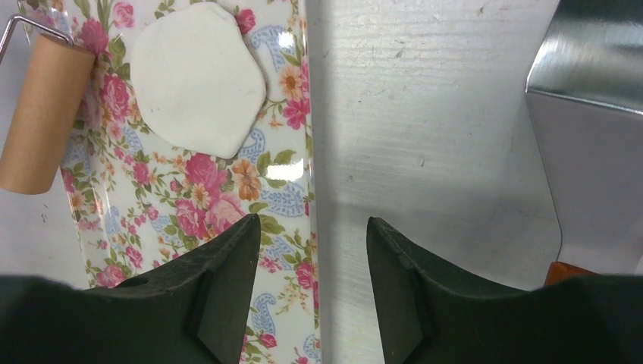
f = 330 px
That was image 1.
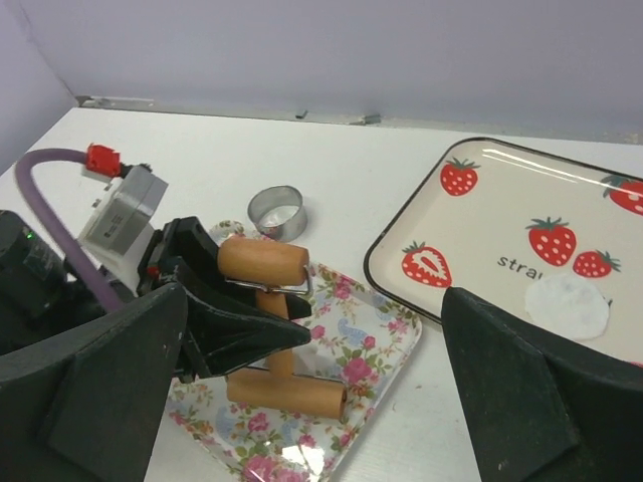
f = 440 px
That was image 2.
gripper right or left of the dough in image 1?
right
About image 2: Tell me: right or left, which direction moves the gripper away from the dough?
left
